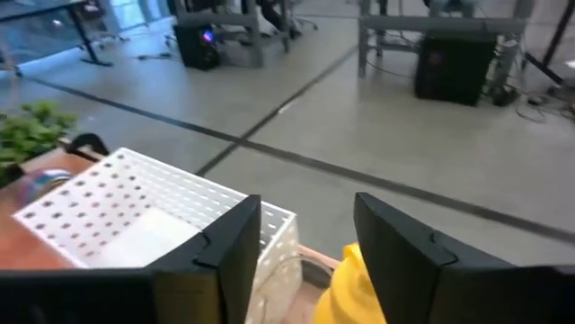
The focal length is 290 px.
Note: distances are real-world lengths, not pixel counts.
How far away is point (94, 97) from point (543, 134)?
405.8 cm

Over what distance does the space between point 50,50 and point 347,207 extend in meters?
4.884

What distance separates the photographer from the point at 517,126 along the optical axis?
2027 millimetres

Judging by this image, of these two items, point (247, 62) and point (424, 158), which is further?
point (247, 62)

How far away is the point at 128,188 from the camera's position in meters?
0.430

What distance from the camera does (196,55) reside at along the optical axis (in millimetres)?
3393

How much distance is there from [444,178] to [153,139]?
2.128 meters

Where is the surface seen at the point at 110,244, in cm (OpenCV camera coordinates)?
(-25.8, 12.5, 42.7)

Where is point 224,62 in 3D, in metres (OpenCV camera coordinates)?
(-0.758, -1.191, 3.585)

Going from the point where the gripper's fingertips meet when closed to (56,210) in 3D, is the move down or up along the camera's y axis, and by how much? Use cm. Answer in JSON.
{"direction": "down", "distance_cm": 4.3}

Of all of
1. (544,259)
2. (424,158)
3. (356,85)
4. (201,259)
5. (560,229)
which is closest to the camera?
(201,259)

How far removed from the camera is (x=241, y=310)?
0.253ft

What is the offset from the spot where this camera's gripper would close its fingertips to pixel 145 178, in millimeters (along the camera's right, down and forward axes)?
(-215, 9, 317)

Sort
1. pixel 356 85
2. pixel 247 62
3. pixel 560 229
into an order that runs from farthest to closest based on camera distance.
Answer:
pixel 247 62, pixel 356 85, pixel 560 229

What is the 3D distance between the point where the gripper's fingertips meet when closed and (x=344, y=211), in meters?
1.513

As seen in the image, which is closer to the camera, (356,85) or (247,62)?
(356,85)

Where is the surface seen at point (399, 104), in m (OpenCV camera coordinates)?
(0.938, -0.453, 2.410)

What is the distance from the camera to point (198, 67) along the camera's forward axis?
3509mm

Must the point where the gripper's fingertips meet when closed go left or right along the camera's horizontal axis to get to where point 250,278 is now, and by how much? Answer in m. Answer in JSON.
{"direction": "left", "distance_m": 0.021}

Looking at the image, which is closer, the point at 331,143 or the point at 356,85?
the point at 331,143

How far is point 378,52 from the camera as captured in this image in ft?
10.458

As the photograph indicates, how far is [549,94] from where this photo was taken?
89.59 inches

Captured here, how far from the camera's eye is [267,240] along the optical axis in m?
0.333

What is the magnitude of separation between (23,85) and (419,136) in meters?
4.670

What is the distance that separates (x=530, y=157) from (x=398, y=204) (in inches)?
37.02

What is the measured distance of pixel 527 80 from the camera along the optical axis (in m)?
2.463

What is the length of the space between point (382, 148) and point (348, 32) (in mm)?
2689
